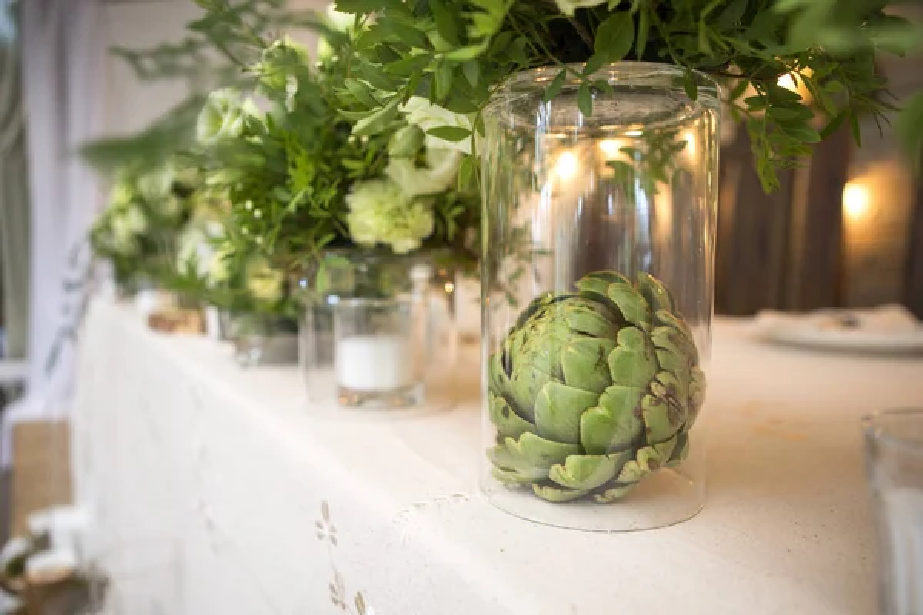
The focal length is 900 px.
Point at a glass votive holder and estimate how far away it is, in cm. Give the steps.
Location: (377, 352)
Edge pixels: (373, 299), (382, 406)
Apparent size = sqrt((382 - 373)**2 + (406 - 299)**2) = 107 px
Actual size ~ 7.0 cm
Distance = focal length * actual size / apparent size = 900 * 7.0 / 107 = 58.9 cm
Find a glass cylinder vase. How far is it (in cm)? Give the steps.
Location: (597, 297)
Edge pixels: (588, 528), (606, 66)
Apparent size = sqrt((606 - 588)**2 + (528 - 66)**2) = 462 px
Actual size ~ 20.6 cm
Distance = focal length * actual size / apparent size = 900 * 20.6 / 462 = 40.1 cm
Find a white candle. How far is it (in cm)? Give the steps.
Location: (374, 363)
Edge pixels: (337, 362), (411, 363)
Apparent size = sqrt((411 - 337)**2 + (363 - 362)**2) = 74 px
Actual size ~ 4.8 cm
Distance = focal length * actual size / apparent size = 900 * 4.8 / 74 = 58.4 cm
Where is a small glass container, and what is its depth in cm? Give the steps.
Location: (377, 331)
Edge pixels: (329, 254), (425, 406)
Apparent size = sqrt((425 - 329)**2 + (406 - 254)**2) = 180 px
Actual size ~ 11.7 cm
Distance = focal length * actual size / apparent size = 900 * 11.7 / 180 = 58.5 cm
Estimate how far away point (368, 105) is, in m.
0.408
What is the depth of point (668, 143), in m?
0.407
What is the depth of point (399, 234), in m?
0.554
